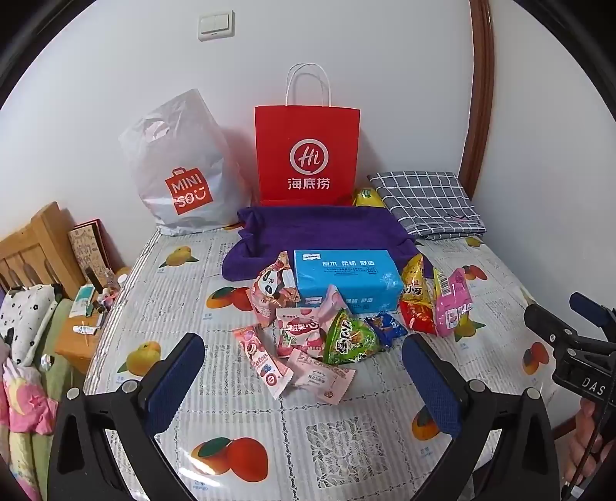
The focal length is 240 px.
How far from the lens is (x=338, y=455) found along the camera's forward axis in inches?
7.45

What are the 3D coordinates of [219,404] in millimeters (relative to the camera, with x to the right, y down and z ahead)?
(-98, 159, 230)

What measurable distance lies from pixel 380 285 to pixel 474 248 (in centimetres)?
40.0

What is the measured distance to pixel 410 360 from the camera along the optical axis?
97 millimetres

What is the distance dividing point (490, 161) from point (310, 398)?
0.850 m

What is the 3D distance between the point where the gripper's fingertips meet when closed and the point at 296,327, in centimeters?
17.7

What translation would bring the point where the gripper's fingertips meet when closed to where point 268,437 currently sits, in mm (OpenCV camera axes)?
(-37, 147, 74)

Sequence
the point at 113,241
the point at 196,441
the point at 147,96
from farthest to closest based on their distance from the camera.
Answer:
the point at 113,241
the point at 147,96
the point at 196,441

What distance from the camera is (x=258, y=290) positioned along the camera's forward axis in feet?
1.064

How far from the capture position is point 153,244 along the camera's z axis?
1.574ft

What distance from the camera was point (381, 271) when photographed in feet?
1.095

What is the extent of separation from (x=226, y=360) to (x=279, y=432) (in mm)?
118

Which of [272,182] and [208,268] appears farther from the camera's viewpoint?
[272,182]

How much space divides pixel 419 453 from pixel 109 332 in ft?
1.549

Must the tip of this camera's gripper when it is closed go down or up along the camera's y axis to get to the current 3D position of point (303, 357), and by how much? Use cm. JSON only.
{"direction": "down", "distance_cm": 7.2}

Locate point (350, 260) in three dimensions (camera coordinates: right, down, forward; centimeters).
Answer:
(7.1, -1.1, 35.0)

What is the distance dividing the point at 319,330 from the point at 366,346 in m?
0.069

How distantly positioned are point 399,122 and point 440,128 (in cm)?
15.8

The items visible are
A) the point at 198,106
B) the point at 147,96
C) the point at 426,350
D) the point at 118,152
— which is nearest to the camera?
the point at 426,350

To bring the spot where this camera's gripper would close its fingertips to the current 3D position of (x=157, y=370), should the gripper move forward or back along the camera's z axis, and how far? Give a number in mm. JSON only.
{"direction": "back", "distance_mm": 61}

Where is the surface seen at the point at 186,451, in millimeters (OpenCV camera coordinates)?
(-127, 200, 176)

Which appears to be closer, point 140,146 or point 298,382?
point 298,382

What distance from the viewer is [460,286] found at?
308mm

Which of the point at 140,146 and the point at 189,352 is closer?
the point at 189,352

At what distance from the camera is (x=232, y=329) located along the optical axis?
0.319 meters

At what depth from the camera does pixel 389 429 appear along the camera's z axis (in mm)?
209

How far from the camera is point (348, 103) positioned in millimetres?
502
